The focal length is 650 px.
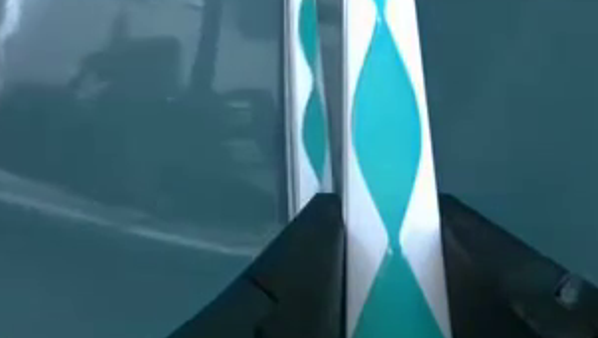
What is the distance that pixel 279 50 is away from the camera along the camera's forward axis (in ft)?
0.717

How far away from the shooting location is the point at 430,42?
21.7cm

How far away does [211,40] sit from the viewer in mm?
213

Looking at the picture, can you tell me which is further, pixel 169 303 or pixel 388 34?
pixel 169 303

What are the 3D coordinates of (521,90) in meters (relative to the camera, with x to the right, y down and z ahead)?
(0.061, -0.021, 0.172)

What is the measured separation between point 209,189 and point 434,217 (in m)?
0.136

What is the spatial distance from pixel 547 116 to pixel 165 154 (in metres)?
0.120

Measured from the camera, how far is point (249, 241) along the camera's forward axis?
226mm

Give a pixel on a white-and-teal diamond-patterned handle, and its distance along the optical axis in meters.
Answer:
(376, 46), 0.097 meters

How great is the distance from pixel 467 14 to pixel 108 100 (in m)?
0.119

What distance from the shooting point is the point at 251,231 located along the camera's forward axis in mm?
226

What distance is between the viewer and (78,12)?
201 mm

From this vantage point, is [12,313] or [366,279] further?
[12,313]

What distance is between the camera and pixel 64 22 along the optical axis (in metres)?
0.201

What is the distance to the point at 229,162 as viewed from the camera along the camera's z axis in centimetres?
22.1

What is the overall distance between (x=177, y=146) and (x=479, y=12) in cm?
10.7

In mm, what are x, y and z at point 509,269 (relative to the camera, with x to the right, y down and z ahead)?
(25, 12, 77)

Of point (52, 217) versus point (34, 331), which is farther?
point (52, 217)
